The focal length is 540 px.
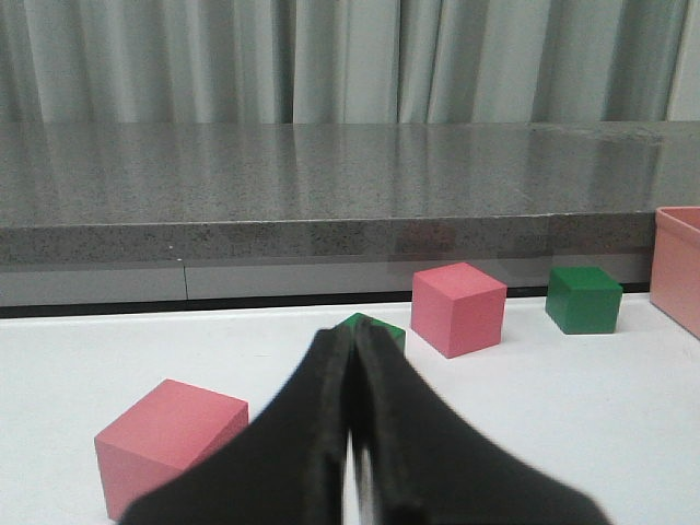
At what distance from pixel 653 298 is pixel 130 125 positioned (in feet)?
2.95

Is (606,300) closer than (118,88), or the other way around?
(606,300)

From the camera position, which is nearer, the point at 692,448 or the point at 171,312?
the point at 692,448

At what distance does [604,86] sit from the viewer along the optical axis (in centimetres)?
116.4

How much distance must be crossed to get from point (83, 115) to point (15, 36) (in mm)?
173

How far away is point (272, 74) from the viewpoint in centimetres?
105.2

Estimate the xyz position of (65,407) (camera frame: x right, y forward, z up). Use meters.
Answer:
(-0.214, 0.408, -0.125)

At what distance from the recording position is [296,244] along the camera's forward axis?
0.53 m

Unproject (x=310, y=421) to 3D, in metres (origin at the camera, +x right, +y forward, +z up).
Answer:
(-0.006, 0.075, -0.025)

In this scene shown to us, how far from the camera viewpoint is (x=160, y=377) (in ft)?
1.45

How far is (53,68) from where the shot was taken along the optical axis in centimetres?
101.0

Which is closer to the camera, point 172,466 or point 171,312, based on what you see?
point 172,466

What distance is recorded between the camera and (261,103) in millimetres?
1081

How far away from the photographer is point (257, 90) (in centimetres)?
107.3

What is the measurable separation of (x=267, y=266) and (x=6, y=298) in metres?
0.25

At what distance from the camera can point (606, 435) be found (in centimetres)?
38.7

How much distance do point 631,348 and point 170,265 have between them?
43.6cm
